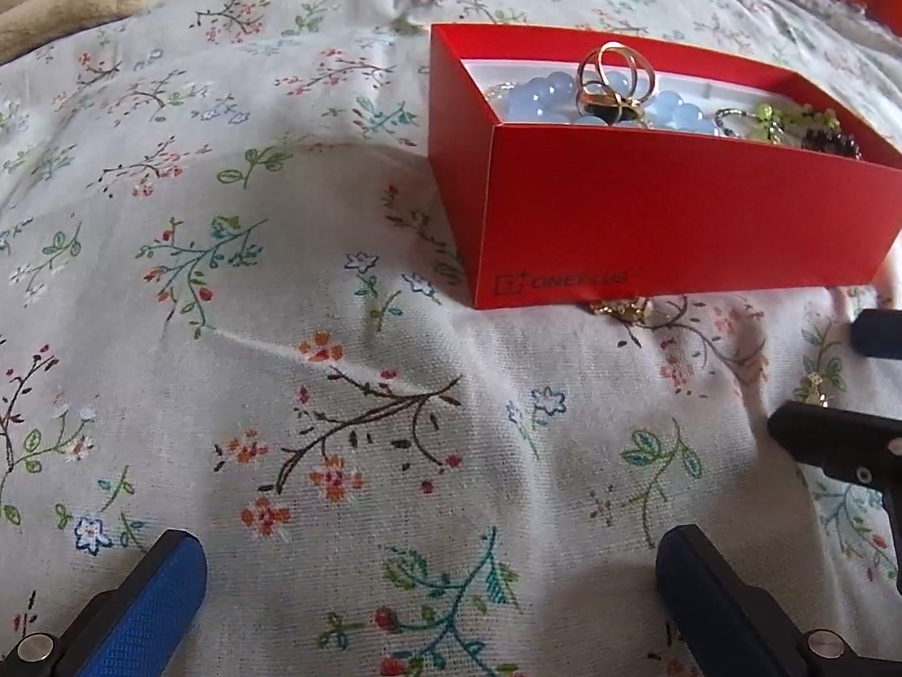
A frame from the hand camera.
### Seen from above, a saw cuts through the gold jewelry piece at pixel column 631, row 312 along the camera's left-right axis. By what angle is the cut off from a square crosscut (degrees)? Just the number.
87

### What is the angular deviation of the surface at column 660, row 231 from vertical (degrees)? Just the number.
4

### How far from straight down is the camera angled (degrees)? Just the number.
39

